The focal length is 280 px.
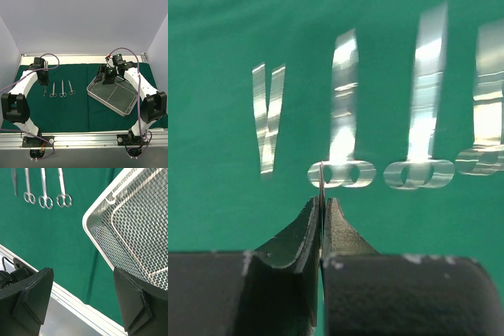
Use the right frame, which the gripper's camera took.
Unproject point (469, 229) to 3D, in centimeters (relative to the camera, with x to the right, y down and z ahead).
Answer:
(14.6, 6.8, 29.8)

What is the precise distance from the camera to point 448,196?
278mm

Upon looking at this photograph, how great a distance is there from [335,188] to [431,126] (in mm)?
105

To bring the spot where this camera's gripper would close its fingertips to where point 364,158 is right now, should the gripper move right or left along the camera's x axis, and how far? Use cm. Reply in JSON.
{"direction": "right", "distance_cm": 3.1}

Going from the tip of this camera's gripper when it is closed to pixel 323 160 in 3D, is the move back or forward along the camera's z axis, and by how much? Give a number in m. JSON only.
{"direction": "forward", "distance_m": 0.104}

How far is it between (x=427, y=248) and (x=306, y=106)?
202 mm

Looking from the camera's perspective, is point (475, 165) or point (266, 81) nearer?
point (266, 81)

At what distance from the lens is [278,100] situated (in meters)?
0.228

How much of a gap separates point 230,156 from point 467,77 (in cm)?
21.6

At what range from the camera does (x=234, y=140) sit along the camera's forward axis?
0.239 m

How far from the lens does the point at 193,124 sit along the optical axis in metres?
0.231

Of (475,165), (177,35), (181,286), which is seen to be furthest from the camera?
(475,165)

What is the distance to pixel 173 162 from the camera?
0.243 m

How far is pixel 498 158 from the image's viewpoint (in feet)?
0.867

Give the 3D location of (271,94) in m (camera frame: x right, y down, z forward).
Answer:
(-0.052, -0.060, 0.225)

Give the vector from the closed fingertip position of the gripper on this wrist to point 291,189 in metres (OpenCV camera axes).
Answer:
(-0.037, 0.002, 0.114)

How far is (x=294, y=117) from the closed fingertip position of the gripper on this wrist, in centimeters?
11.0

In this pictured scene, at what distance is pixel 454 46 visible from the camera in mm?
220

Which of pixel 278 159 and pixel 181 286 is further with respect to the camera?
pixel 278 159

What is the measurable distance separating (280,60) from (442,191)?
19.3cm

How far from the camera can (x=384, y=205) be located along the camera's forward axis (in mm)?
277

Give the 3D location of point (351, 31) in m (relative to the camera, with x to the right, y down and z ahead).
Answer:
(0.012, -0.104, 0.210)

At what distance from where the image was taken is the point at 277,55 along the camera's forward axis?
214 mm

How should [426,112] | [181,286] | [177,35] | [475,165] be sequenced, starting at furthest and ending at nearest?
[475,165], [426,112], [177,35], [181,286]

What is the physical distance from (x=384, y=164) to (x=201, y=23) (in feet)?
0.612

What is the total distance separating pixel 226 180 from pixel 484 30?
25.2 centimetres

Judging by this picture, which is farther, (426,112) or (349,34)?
(426,112)
